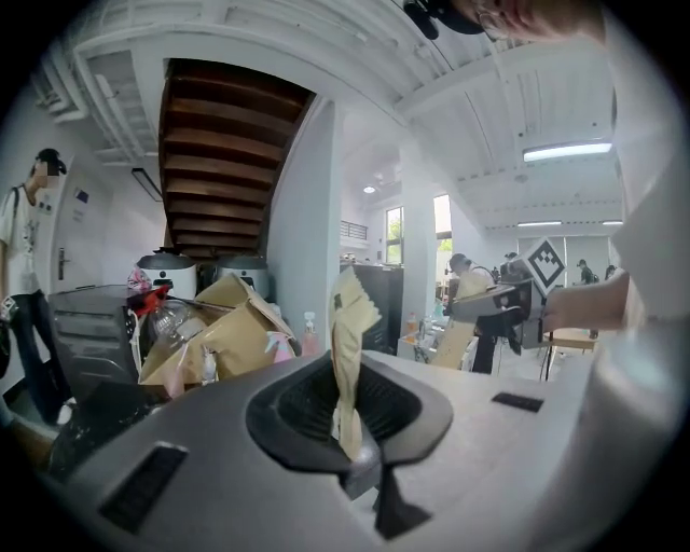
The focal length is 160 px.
Input: Estimate the distance between the camera and pixel (372, 340). (Unit: centimeters)
Output: 128 cm.
Input: Depth of pixel (343, 141) from the viewer (centimeters)?
Output: 105 cm.
Input: Is pixel (279, 349) nearer the camera than pixel (307, 254) is? Yes or no?
Output: Yes.
Input: closest to cam between pixel (270, 152) and pixel (485, 199)?
Output: Pixel (270, 152).
Input: Distance of pixel (409, 293) from the lens (centimeters)?
Output: 146 cm.
